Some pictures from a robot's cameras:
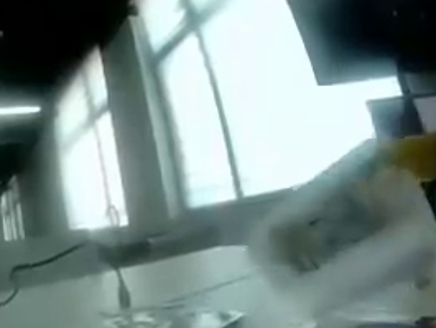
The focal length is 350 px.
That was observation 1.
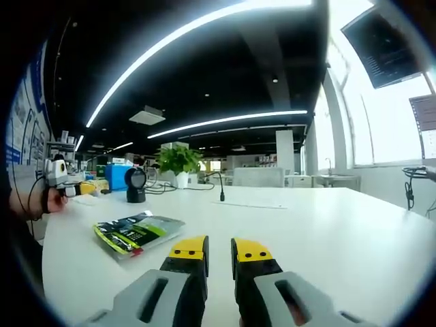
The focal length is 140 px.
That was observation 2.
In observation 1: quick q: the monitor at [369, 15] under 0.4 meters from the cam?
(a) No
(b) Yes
(a)
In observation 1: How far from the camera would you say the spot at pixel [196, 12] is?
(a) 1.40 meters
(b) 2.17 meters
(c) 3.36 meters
(b)
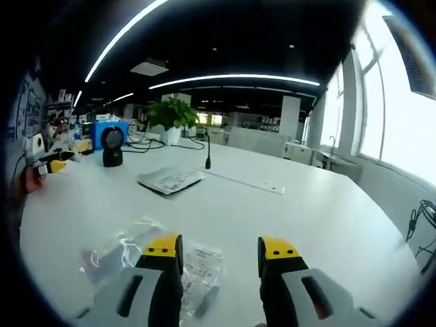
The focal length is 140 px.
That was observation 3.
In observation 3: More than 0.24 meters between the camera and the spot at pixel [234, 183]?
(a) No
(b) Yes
(b)
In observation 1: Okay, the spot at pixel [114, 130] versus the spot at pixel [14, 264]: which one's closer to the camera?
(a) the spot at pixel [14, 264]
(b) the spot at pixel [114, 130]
(a)
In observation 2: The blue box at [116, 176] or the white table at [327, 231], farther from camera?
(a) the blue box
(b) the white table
(a)
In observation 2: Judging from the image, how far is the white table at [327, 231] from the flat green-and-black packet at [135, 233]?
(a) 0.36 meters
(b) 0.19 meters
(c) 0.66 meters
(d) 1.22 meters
(a)
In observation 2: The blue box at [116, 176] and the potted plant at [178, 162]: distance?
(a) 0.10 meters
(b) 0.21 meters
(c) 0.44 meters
(c)
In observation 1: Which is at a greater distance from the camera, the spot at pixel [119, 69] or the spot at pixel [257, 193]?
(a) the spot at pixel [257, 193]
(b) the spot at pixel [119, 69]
(b)
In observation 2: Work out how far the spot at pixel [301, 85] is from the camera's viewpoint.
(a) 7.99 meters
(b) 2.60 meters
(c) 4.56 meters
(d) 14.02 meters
(b)
